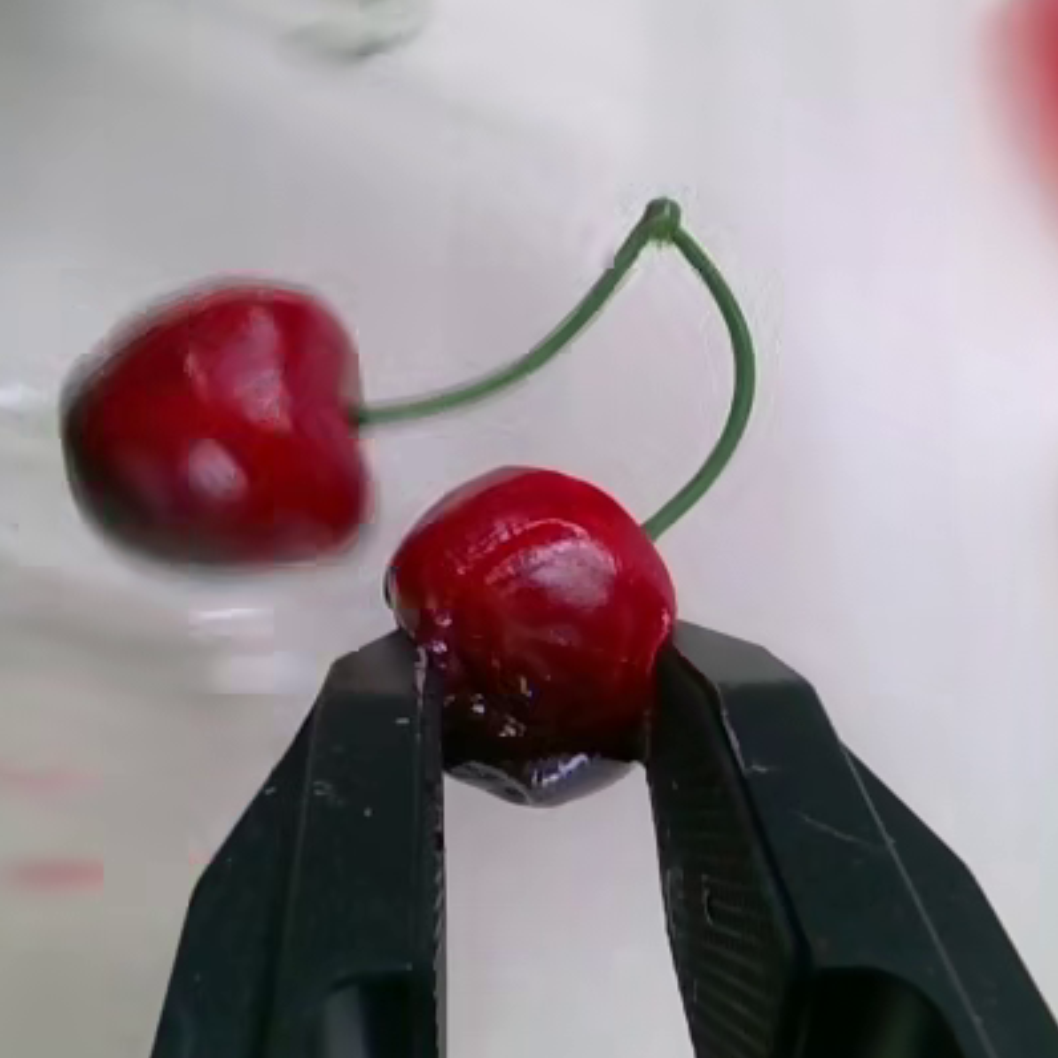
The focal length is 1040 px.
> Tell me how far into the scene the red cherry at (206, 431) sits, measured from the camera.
3.5 inches
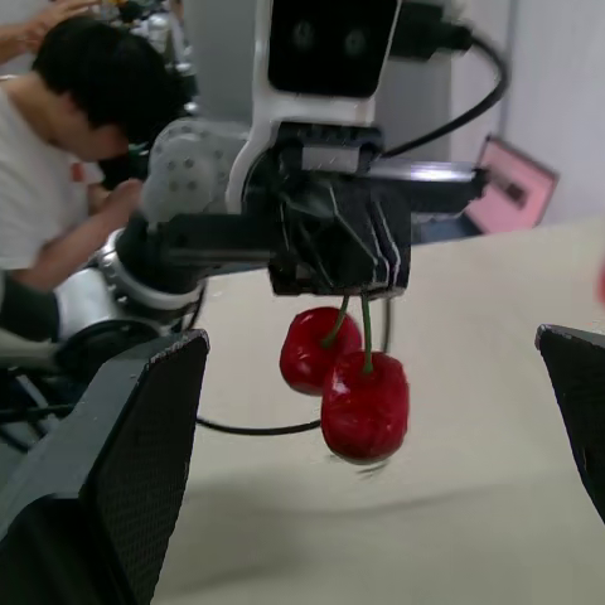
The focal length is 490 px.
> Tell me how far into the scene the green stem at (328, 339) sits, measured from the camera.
5.3 inches
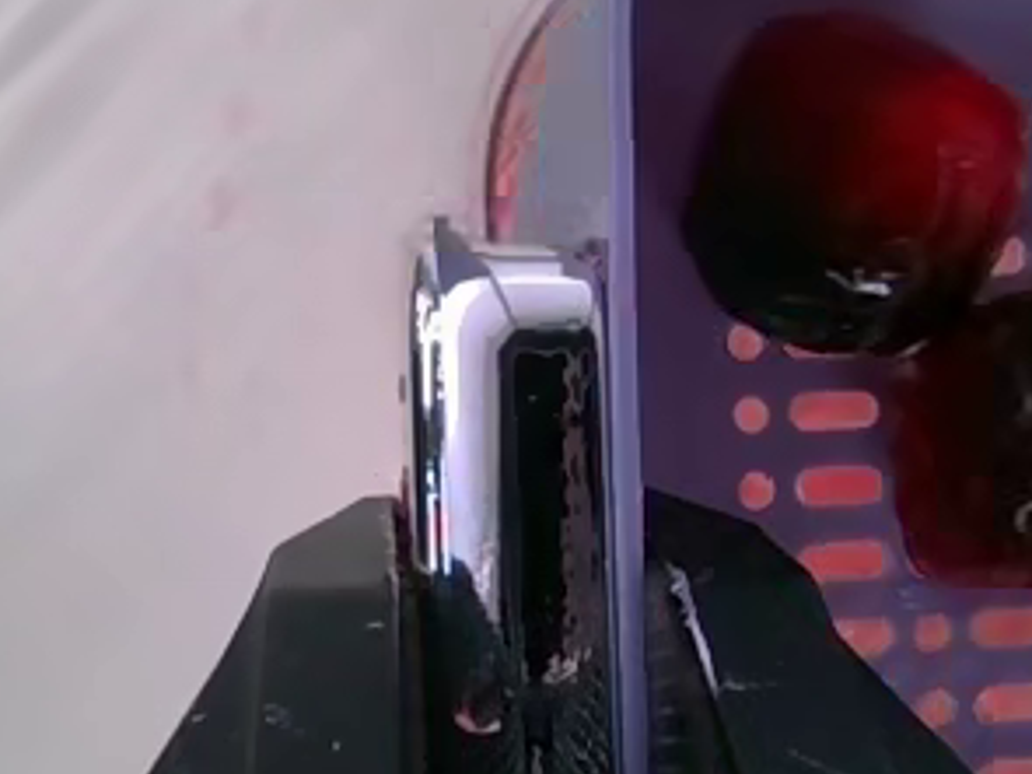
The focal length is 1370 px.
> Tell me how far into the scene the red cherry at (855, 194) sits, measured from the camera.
4.6 inches
